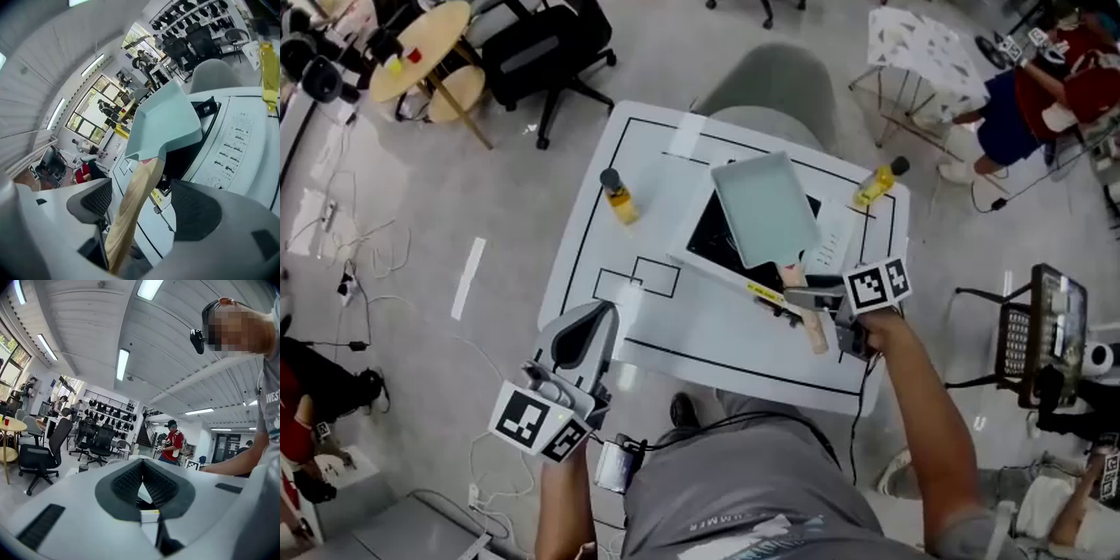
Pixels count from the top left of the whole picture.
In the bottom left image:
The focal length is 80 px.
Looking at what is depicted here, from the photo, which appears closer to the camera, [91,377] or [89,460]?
[89,460]

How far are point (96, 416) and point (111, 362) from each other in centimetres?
195.5

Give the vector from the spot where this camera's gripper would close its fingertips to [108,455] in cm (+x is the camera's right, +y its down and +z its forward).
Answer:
(-77.0, 80.4, 173.6)

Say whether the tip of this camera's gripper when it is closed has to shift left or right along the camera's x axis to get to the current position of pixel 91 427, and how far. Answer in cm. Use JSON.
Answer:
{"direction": "left", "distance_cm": 123.6}

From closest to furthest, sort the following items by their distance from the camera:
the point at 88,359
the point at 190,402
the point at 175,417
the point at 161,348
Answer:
1. the point at 161,348
2. the point at 88,359
3. the point at 190,402
4. the point at 175,417

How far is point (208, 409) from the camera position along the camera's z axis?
226.2cm

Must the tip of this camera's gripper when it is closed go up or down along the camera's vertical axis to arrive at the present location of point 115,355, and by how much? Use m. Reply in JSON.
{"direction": "up", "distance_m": 1.659}

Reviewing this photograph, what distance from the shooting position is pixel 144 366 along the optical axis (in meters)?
2.081

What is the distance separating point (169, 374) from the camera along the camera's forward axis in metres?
2.089

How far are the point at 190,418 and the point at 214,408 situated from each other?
1.807 metres

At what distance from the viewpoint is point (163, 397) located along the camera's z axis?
3.201 m

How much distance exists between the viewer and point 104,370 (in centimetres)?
262.5

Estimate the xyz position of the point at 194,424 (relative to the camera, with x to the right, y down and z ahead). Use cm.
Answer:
(340.0, 29.3, 455.7)

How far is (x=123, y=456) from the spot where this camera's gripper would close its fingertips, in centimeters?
337.5

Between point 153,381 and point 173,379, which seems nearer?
point 173,379

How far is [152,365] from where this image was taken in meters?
1.964

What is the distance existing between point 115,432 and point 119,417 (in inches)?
35.72

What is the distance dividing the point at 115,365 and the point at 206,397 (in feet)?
10.472

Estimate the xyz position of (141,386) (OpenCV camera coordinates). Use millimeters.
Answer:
(32, -1345, 3152)

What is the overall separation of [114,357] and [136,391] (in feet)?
6.071

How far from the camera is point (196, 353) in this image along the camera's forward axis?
1.179 m

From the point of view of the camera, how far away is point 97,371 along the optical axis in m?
2.762

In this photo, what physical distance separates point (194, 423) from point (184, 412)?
4.265ft

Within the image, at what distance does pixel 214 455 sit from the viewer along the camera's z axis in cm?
445.7

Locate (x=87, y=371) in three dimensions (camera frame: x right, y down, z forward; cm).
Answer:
(-221.2, -204.7, 286.0)

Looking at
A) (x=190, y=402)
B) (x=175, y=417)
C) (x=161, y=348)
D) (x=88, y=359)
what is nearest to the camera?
(x=161, y=348)
